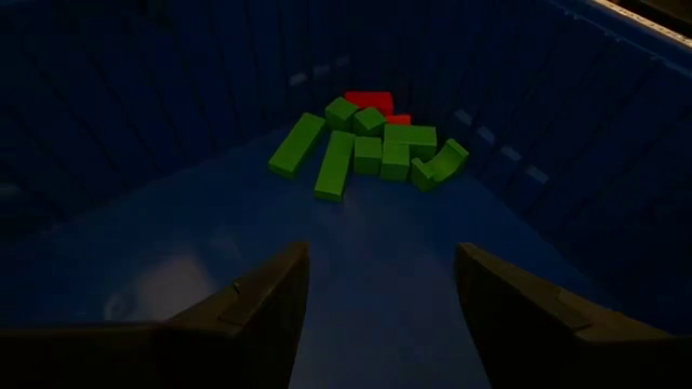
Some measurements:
[request] Is the red block at (366, 98) within a radius of 100 millimeters around the gripper fingertips?
[reply] No
[request] What's the along-axis gap between the gripper tips and the green block at (296, 146)? Reply in plain English.
[reply] Along the tool axis, the green block at (296, 146) sits beyond the tool tip by 297 millimeters.
[request] How far ahead, along the approach direction, is the greenish rectangular block at (369, 145) from the gripper fingers? Reply in plain English.
[reply] Moving straight along its axis, the tool tip reaches the level of the greenish rectangular block at (369, 145) after 291 millimeters.
[request] Side of the green block at (296, 146) with respect to the end effector: left or right? Reply in plain English.
[reply] With the gripper as reference, the green block at (296, 146) sits to the left.
